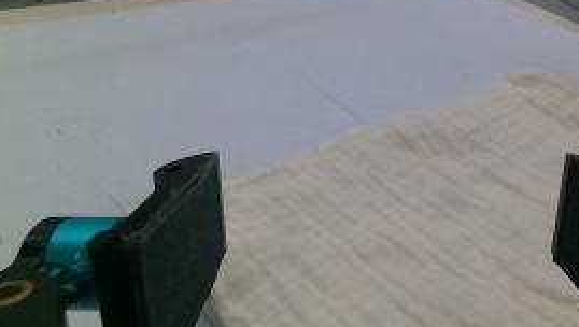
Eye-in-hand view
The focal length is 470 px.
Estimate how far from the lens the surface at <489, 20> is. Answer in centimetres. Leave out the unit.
45.6

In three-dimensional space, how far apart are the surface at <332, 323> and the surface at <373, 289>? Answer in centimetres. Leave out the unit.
2.4

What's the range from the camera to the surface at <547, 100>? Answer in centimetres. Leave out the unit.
31.9

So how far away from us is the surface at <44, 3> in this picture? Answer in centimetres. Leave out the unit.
188.3

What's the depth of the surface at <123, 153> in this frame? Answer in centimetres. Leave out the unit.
24.1

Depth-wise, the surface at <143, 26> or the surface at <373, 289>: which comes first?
surface at <373, 289>

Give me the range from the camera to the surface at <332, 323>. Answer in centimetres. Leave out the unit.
17.4

